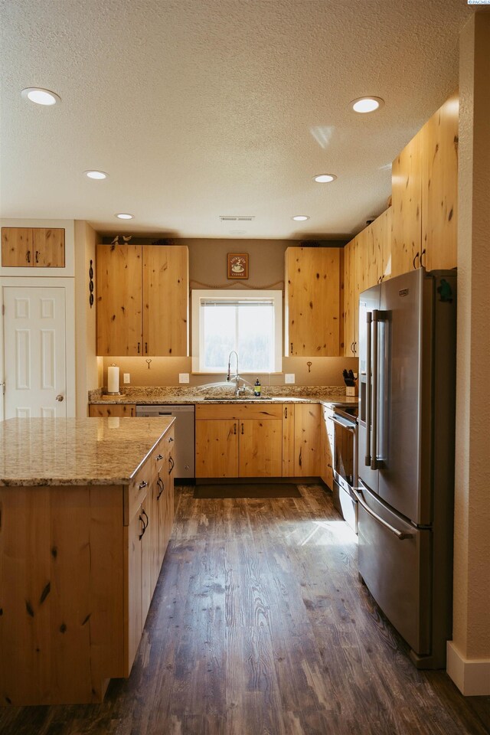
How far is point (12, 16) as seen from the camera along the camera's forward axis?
5.70ft

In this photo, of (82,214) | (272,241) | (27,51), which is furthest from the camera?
(272,241)

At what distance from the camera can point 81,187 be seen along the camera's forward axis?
11.7 ft

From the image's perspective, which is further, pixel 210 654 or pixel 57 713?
pixel 210 654

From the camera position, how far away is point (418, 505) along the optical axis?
6.23 ft

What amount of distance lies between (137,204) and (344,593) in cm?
343

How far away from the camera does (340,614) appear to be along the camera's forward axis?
2.31 m

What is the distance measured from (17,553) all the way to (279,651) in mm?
1210

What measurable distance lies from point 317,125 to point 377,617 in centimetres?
268

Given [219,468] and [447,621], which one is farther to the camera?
[219,468]

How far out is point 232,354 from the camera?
5.17 meters

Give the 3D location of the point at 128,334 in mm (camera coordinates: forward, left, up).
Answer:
(4816, 1255, 350)

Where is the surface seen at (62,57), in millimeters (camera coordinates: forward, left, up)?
(1983, 808, 1371)

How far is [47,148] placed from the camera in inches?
112

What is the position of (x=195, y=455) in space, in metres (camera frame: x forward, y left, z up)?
(4.57, 0.50, -0.89)

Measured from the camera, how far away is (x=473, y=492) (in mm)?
1760

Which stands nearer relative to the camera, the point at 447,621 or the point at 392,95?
the point at 447,621

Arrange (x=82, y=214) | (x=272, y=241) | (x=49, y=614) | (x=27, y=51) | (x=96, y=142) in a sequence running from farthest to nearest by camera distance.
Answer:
(x=272, y=241) > (x=82, y=214) > (x=96, y=142) > (x=27, y=51) > (x=49, y=614)

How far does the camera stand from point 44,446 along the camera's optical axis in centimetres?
216

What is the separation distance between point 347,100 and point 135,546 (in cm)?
236

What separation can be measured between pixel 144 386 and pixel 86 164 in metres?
2.60

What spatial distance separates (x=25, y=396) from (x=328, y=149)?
3581mm

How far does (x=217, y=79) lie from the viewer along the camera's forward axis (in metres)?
2.12
